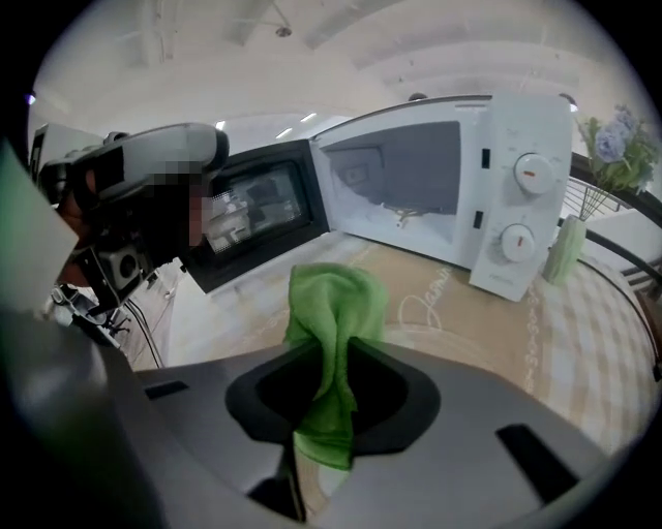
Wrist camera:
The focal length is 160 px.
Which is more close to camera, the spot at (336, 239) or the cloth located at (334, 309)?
the cloth located at (334, 309)

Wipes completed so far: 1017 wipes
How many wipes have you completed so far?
1017 wipes

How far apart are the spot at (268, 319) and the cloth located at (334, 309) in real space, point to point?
168 mm

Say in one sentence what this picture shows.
A gripper holds a green cloth in front of an open white microwave on a table with a checked covering.

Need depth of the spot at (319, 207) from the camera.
381 mm

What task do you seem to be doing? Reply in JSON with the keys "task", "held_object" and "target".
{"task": "probably wiping the microwave with a cloth", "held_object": "green cloth", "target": "open white microwave"}

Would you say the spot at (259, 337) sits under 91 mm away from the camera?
no

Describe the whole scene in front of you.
A green cloth is held in the dark jaws of the gripper, above a table with a beige and white checked covering. Behind it stands a white microwave with its door wide open and two dials on its front panel. A pale green vase of bluish flowers stands to the right, and some dark and grey equipment is on the left.

